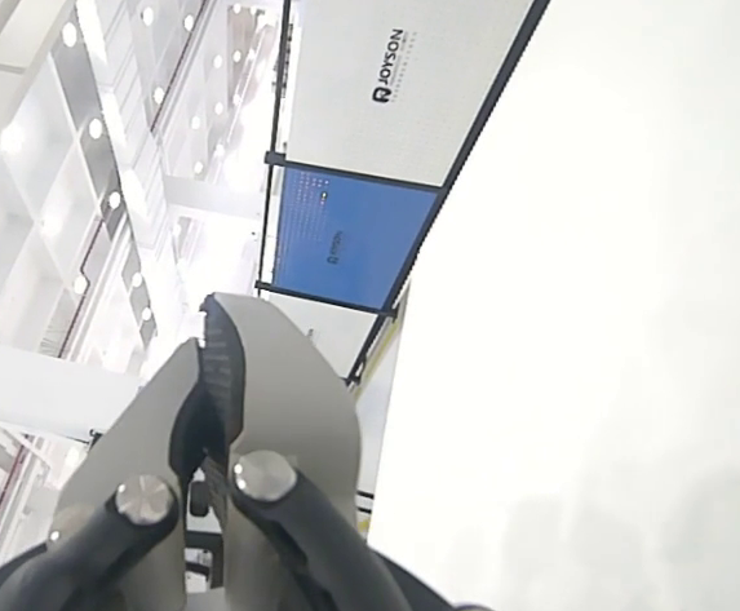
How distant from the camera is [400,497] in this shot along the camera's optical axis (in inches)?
20.77

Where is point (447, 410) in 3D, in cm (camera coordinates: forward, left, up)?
(46.1, -5.3, -8.2)

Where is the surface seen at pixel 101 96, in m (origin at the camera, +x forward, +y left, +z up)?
(4.529, 2.266, 1.757)

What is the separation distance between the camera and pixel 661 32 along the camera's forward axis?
29.5 cm

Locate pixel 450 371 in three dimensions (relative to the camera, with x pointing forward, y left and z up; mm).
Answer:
(480, -57, -54)

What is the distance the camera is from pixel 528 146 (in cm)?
42.8

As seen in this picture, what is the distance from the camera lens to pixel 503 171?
47.5cm

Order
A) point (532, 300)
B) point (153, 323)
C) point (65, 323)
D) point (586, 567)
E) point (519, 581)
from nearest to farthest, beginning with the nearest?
point (586, 567) < point (519, 581) < point (532, 300) < point (65, 323) < point (153, 323)

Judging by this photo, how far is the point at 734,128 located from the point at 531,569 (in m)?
0.19

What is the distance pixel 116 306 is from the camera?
5.30m

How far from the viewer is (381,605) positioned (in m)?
0.07

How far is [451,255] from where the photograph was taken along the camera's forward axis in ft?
1.90

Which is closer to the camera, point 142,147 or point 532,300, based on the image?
point 532,300

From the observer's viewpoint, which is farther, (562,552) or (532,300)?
(532,300)

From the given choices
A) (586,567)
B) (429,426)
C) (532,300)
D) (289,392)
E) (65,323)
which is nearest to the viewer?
(289,392)

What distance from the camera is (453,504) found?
39.6cm

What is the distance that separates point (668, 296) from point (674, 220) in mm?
31

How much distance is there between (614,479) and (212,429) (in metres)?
0.18

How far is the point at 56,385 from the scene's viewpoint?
127.02 inches

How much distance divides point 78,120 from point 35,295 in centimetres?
149.0

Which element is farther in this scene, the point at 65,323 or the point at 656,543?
the point at 65,323

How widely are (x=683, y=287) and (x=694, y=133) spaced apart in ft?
0.20

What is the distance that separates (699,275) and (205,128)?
20.239 ft
